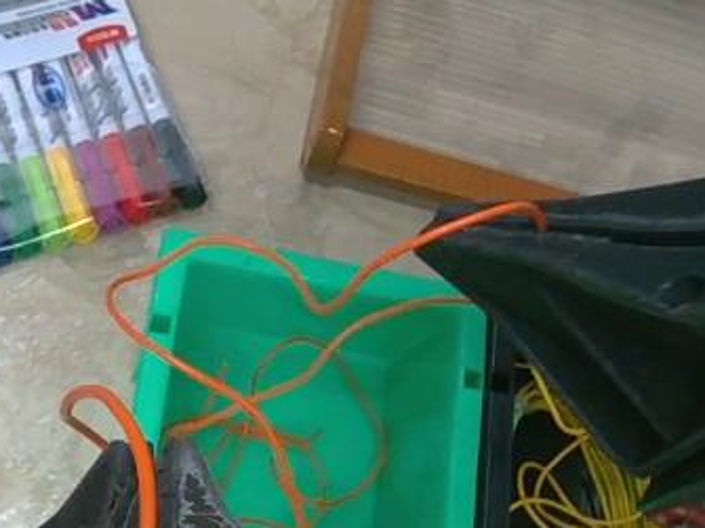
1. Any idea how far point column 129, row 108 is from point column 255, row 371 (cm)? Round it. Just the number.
13
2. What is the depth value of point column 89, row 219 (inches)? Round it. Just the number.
15
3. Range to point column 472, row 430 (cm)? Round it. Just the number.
32
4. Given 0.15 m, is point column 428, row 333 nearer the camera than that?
No.
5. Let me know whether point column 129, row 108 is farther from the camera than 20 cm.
Yes.
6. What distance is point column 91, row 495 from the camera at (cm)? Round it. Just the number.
11
